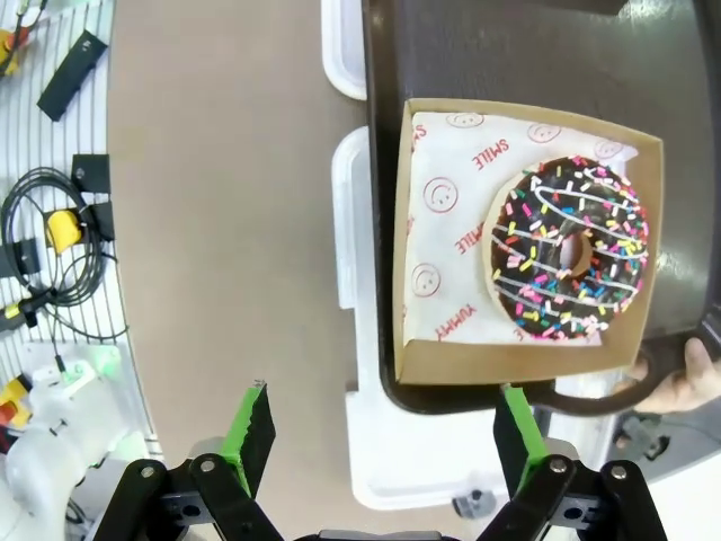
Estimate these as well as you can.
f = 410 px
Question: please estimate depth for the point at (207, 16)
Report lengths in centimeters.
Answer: 35.7 cm.

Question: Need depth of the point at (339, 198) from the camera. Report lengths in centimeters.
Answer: 38.5 cm.

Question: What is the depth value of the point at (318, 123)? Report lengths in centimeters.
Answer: 39.2 cm.

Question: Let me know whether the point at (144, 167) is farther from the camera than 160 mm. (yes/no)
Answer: Yes.

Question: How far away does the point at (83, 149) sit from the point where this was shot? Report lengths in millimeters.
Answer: 513 mm.

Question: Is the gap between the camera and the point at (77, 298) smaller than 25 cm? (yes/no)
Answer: No.

